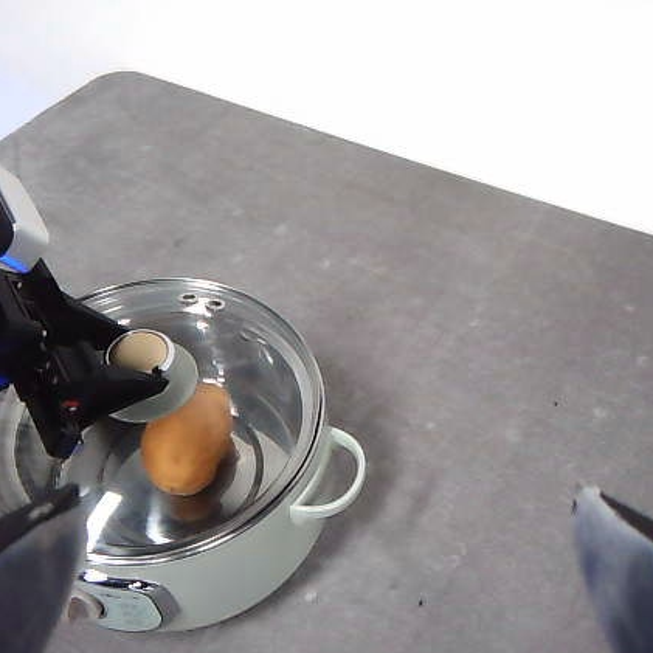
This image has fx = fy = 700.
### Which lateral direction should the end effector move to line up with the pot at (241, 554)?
left

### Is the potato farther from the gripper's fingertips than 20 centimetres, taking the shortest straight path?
yes

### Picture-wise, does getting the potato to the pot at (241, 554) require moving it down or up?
down

